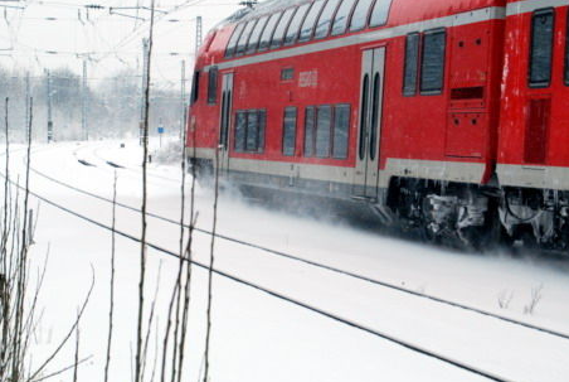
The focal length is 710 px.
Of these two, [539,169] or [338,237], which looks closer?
[539,169]

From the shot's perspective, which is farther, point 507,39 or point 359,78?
point 359,78

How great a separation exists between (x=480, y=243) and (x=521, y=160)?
195 centimetres

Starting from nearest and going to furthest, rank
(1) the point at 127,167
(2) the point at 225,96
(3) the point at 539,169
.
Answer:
(3) the point at 539,169
(2) the point at 225,96
(1) the point at 127,167

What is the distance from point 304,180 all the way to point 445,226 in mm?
3613

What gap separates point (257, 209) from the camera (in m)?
15.8

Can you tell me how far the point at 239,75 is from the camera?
15925mm

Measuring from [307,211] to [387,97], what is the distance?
4.04 meters

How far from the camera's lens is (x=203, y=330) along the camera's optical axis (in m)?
5.36

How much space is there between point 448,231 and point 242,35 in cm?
799

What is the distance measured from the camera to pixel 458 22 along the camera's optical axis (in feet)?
30.6

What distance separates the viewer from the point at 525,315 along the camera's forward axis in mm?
6274

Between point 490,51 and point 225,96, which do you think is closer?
point 490,51

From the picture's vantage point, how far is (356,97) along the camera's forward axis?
37.8 feet

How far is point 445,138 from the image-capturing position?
9.53 metres

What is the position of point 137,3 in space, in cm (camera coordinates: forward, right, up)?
(2492, -517, 662)

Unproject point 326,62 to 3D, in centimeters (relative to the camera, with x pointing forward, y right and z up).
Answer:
(1244, 74, 224)

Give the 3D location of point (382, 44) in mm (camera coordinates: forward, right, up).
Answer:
(10900, 1490, 2234)

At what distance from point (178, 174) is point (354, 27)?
1431 cm

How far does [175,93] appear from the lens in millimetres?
65059

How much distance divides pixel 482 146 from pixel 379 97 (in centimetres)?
241

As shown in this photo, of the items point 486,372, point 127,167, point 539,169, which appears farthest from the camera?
point 127,167

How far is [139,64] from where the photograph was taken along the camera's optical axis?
145 feet
